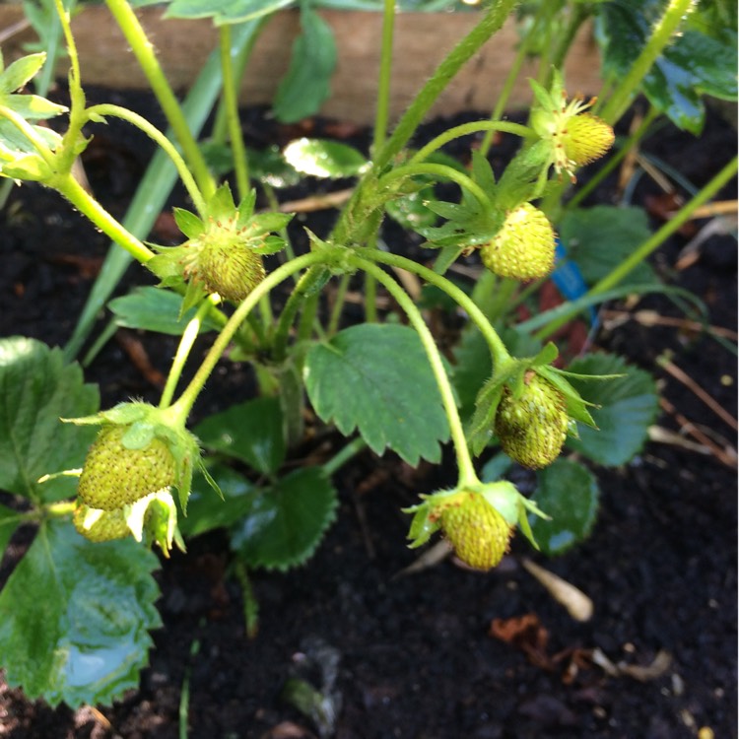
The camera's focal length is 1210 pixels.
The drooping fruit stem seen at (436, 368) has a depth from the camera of 23.7 centimetres.
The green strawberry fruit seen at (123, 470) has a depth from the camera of 22.6 centimetres.
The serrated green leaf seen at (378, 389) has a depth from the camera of 29.1 centimetres.
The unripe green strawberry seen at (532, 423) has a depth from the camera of 23.7 centimetres.
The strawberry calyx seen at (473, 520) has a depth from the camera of 23.4 centimetres.
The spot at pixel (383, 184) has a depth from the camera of 24.5 centimetres.
